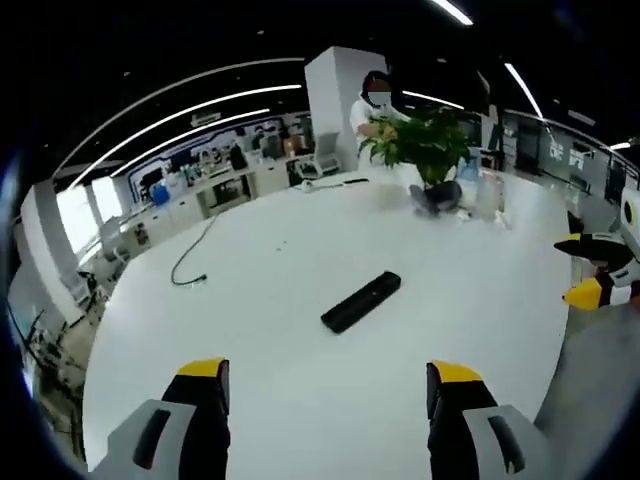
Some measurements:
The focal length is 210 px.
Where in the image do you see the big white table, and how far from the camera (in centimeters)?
(271, 301), 36.7 cm
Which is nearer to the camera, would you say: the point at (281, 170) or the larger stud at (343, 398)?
No larger stud visible.
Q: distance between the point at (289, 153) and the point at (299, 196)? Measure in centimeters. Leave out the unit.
224.6
